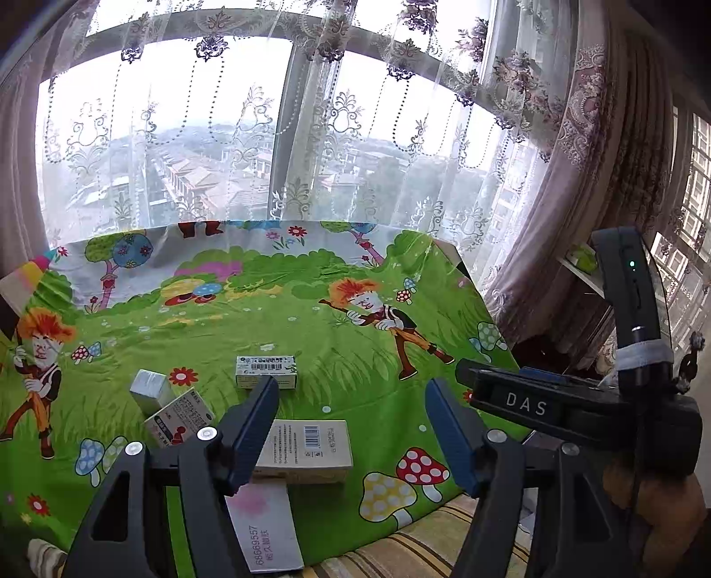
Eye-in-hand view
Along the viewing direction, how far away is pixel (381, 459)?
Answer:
0.269 meters
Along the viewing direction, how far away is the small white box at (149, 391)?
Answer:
0.223 meters
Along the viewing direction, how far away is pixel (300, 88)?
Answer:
0.470 meters
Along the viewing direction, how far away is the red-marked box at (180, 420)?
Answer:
0.211 meters
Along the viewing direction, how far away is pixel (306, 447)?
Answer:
0.219 meters
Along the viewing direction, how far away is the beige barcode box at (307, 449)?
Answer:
0.217 meters
